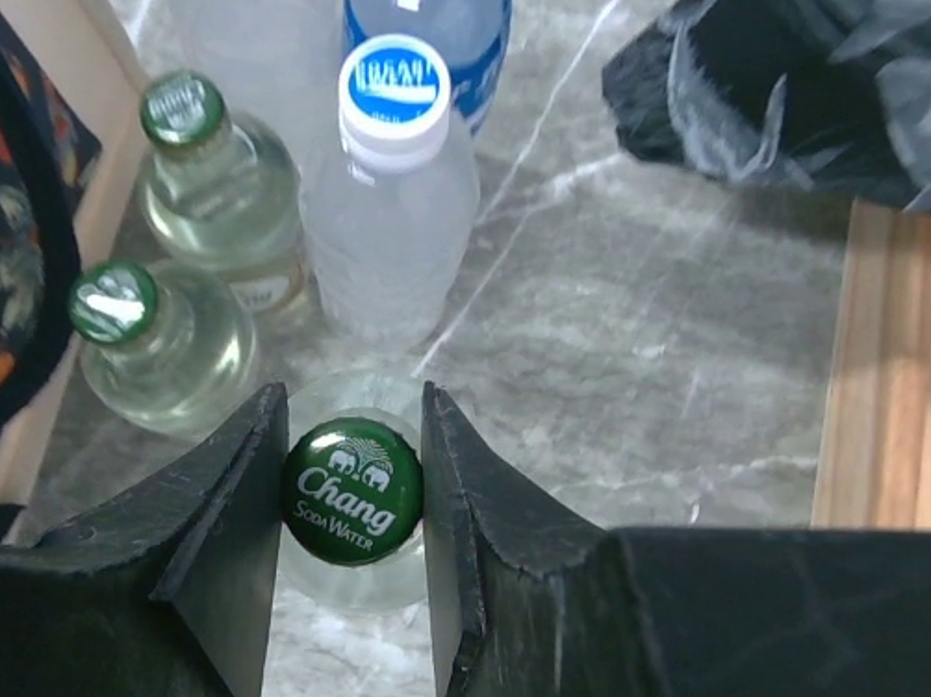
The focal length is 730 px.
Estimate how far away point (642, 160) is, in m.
0.267
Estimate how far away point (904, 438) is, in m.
0.326
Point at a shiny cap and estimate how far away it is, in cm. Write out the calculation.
Pixel: (379, 512)
Edge pixels: (282, 492), (421, 492)
Apparent size = 421 − 282 = 139 px
Actual size ≈ 1.7 cm
Depth = focal length × actual size ÷ apparent size = 730 × 1.7 ÷ 139 = 8.9 cm
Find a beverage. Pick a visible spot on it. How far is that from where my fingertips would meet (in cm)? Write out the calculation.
Where the fingertips would meet: at (353, 404), depth ≈ 14.9 cm
Beverage: at (169, 354), depth ≈ 23.9 cm
Ahead = object depth − fingertip depth = 23.9 − 14.9 = 9.0 cm
Right of the fingertips ≈ -6.4 cm
Down from the fingertips ≈ -0.5 cm
Total distance = √(ahead² + right² + down²) = √(9.0² + (-6.4)² + (-0.5)²) = 11.1 cm
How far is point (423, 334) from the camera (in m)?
0.368
